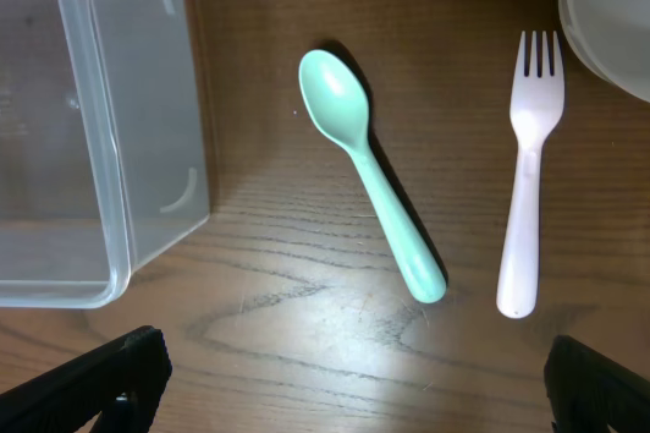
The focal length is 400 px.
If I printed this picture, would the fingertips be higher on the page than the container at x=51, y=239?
No.

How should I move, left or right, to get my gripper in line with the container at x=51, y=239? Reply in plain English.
The container at x=51, y=239 lies to the gripper's left.

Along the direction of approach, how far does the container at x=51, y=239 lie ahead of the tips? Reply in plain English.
The approach-axis offset between the TCP and the container at x=51, y=239 is 17.7 cm.

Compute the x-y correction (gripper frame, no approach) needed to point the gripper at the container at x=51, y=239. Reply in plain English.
To line the gripper up with the container at x=51, y=239 in its own frame, it should move 21.5 cm to the left and 5.9 cm down.

